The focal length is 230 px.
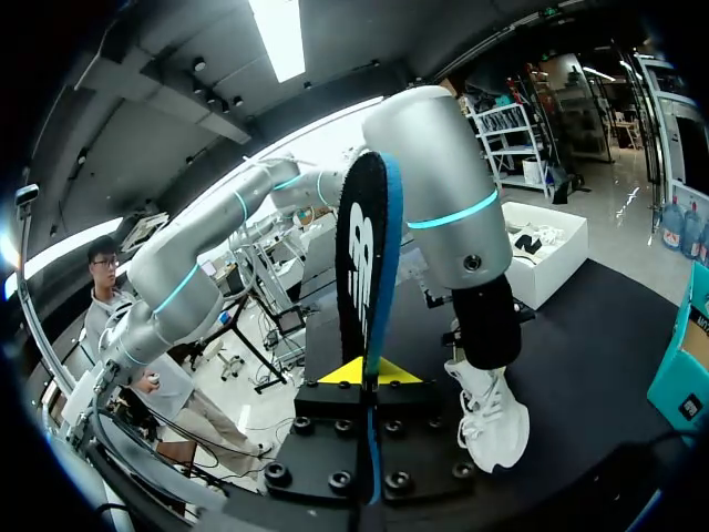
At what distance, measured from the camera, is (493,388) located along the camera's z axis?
273mm

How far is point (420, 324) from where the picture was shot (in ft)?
2.228

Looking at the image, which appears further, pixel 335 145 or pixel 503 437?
pixel 335 145

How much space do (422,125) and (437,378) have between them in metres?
0.508

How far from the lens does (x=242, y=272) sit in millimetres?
1860

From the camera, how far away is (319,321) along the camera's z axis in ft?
3.137

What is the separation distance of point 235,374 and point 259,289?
1.221 m

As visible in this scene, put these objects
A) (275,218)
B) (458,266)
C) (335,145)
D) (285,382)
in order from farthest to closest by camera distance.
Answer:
(335,145)
(285,382)
(275,218)
(458,266)

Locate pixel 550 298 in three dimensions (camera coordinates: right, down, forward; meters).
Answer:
(0.484, 0.070, 0.492)

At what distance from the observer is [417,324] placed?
0.686 m

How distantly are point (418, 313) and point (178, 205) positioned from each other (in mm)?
5572

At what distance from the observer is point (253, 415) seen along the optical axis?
5.406 ft

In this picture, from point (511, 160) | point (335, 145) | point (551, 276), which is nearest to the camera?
point (551, 276)

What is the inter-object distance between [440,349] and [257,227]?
5.267 feet

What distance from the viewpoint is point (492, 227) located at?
0.181 m

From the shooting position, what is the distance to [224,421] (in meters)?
1.012

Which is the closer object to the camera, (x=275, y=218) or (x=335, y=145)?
(x=275, y=218)

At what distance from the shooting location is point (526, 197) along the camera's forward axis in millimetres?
2839

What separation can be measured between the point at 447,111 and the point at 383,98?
16.447 feet

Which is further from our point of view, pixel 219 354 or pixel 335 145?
pixel 335 145

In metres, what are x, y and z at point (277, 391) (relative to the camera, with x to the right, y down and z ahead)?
(-0.864, 1.096, 1.820)

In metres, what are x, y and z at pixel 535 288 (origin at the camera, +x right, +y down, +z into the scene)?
(0.396, 0.038, 0.459)

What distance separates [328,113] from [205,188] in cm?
300.5
